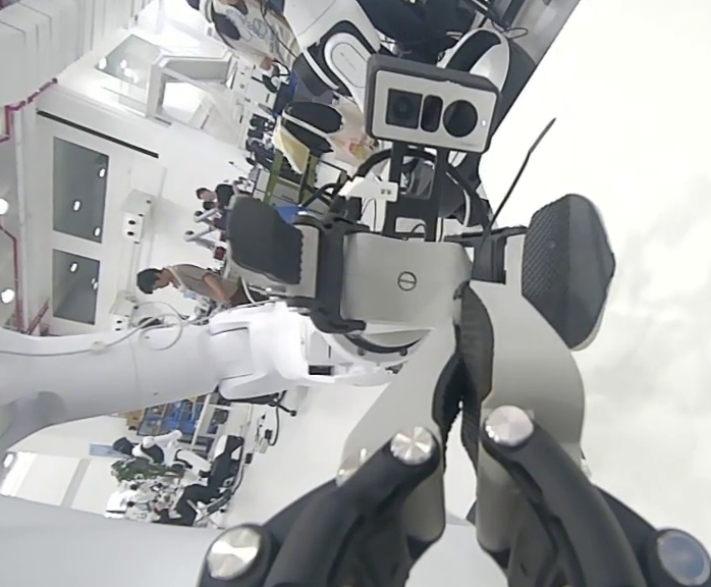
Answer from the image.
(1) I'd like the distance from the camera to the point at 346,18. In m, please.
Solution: 1.636 m
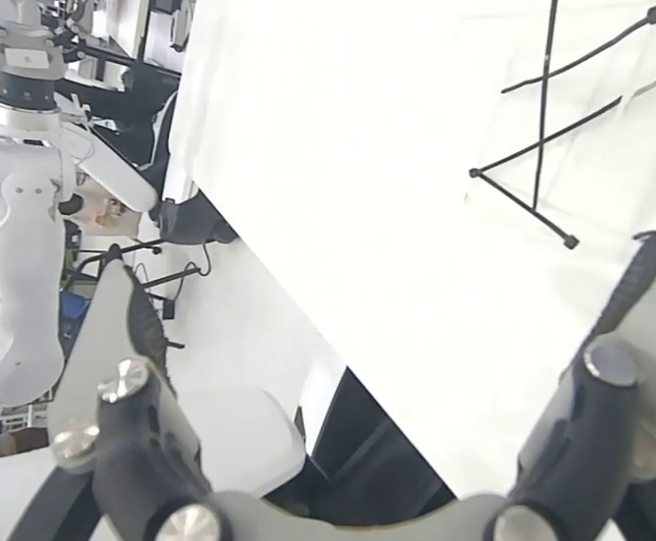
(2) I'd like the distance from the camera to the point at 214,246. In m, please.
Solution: 2.518 m
